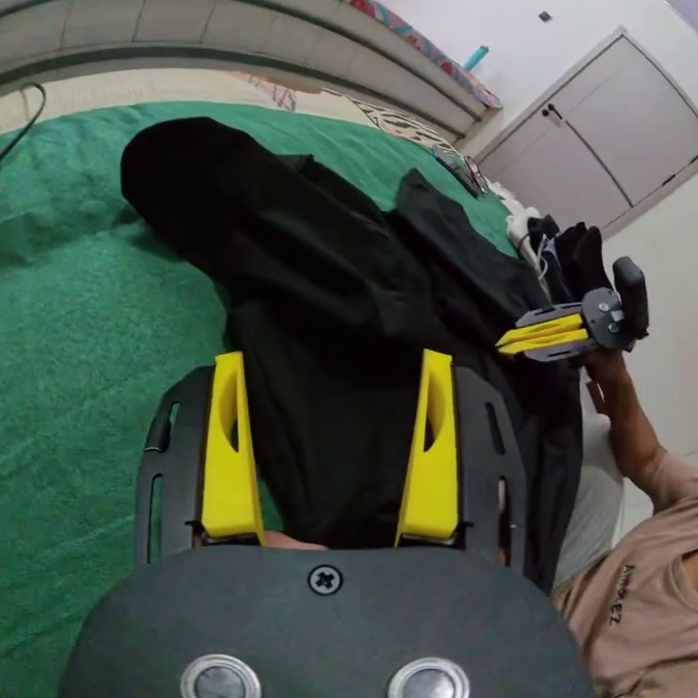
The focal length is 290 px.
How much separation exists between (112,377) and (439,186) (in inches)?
27.82

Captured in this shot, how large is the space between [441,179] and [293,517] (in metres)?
0.753

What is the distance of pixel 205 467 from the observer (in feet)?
0.235

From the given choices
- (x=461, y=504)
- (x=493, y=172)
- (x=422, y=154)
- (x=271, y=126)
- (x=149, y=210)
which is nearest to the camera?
(x=461, y=504)

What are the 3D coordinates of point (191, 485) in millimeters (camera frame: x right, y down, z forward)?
(-42, 37, 66)

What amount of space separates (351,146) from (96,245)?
1.395 feet

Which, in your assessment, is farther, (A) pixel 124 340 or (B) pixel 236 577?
(A) pixel 124 340

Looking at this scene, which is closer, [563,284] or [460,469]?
[460,469]

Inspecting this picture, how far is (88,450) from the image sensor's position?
118 mm

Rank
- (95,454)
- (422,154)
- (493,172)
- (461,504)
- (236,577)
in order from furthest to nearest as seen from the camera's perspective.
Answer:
(493,172)
(422,154)
(95,454)
(461,504)
(236,577)

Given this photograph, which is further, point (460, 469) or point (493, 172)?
point (493, 172)

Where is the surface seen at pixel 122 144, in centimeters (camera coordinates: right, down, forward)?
(-22.9, -21.4, 19.7)

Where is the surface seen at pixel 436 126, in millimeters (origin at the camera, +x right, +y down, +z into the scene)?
(685, -1691, 1794)

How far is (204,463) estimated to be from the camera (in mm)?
72

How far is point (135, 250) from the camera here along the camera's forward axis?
18.7cm

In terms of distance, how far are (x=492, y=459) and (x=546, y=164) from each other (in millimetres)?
2804

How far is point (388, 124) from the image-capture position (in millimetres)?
685

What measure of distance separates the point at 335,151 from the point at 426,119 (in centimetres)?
191.0

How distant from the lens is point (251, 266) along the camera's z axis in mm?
209

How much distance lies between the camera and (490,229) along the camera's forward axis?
2.243 feet

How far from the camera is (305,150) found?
353mm

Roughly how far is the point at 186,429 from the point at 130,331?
130 mm

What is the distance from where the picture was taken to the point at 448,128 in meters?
1.888
